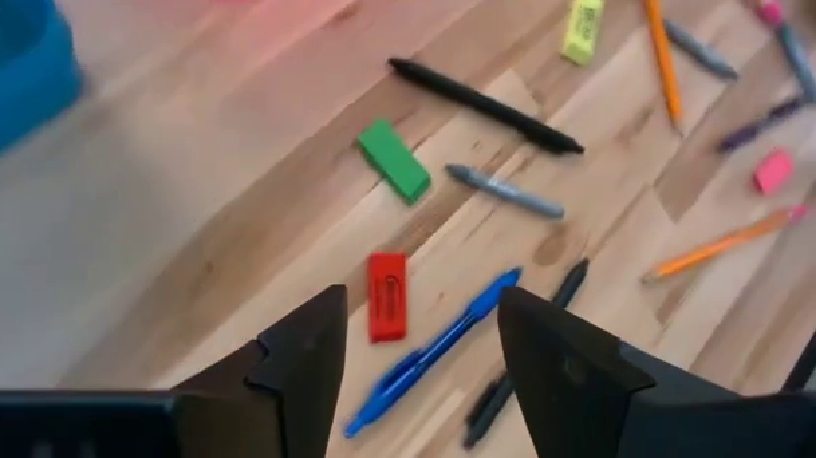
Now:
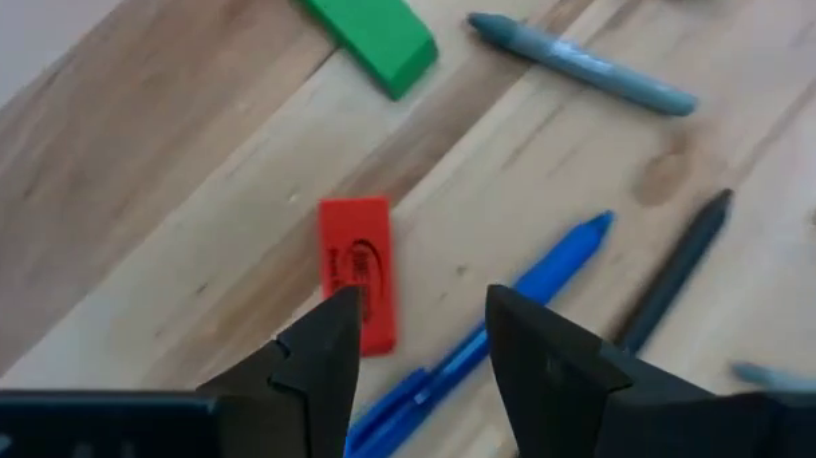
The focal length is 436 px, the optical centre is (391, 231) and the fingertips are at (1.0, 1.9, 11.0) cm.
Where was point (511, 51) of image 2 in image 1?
[467, 183]
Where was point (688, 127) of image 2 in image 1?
[561, 224]
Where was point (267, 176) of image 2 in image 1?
[345, 240]
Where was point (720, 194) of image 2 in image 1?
[582, 261]
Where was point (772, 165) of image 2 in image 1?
[612, 246]
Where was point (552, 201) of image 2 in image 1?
[490, 260]
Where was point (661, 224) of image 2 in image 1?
[551, 275]
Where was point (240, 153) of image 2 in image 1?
[333, 228]
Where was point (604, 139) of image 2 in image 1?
[516, 229]
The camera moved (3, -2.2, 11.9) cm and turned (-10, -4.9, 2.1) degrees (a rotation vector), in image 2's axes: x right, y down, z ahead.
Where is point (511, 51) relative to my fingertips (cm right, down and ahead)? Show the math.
In image 1: (467, 183)
Lens distortion: small
With the camera's turn undone = (467, 183) rotated by (10, 4.9, -2.1) degrees = (506, 98)
Disparity in y = 98 - 51 = 47 px
Pixels from centre = 98 - 231 = -133 px
Depth = (focal length * move down - pixels from centre * move ahead) / disparity = (436 * (-2.2) - (-133) * 11.9) / 47 = (-959.2 - (-1582.7)) / 47 = 623.5 / 47 = 13.3 cm
Right of the camera = (x - centre x) * depth / focal length = (511 - 391) * 13.3 / 436 = 3.7 cm
Down from the camera = (y - centre y) * depth / focal length = (51 - 231) * 13.3 / 436 = -5.5 cm
From the fingertips = (right, down, depth) - fingertips = (3.7, -5.5, 13.3) - (1.0, 1.9, 11.0) = (2.7, -7.4, 2.3) cm
Would the fingertips close on that exact spot? no
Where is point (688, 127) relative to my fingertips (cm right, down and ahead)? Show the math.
In image 1: (561, 224)
Lens distortion: small
With the camera's turn undone = (561, 224) rotated by (10, 4.9, -2.1) degrees = (608, 138)
Disparity in x = 608 - 688 = -80 px
Pixels from centre = 608 - 391 = 217 px
Depth = (focal length * move right - pixels from centre * move ahead) / disparity = (436 * 3 - 217 * 11.9) / (-80) = (1308 - 2582.3) / (-80) = -1274.3 / (-80) = 15.9 cm
Right of the camera ~ 11.0 cm
Down from the camera ~ -3.8 cm
From the fingertips = (right, down, depth) - fingertips = (11.0, -3.8, 15.9) - (1.0, 1.9, 11.0) = (10.0, -5.7, 4.9) cm
Would the fingertips close on that exact spot? no
